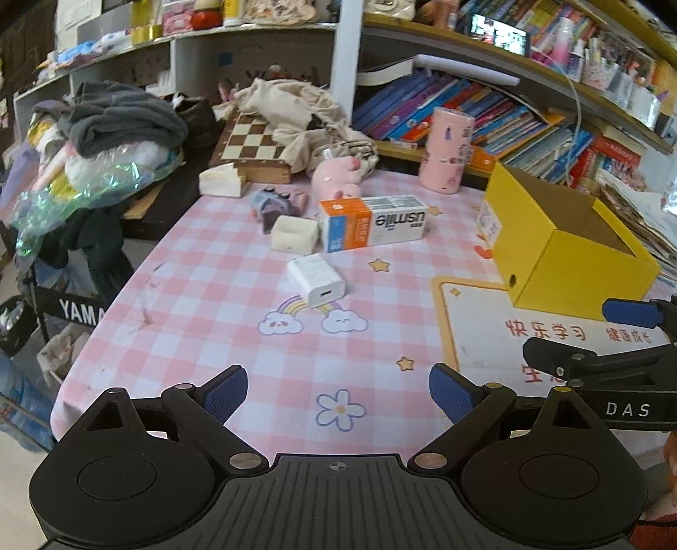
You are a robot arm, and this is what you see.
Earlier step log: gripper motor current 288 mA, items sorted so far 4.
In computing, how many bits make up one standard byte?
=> Eight bits
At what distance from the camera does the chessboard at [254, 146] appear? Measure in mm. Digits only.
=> 504
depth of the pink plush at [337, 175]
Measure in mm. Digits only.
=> 429
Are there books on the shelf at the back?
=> Yes, a row of books fills the shelf.
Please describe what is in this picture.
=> A black gripper reaches over a table with a checked cover, where small boxes and a toy sit in front of cluttered shelves and a pile of clothes.
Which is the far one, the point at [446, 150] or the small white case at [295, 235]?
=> point at [446, 150]
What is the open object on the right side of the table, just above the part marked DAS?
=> It is an open yellow box.
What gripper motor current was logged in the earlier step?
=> The logged gripper motor current was 288 mA.
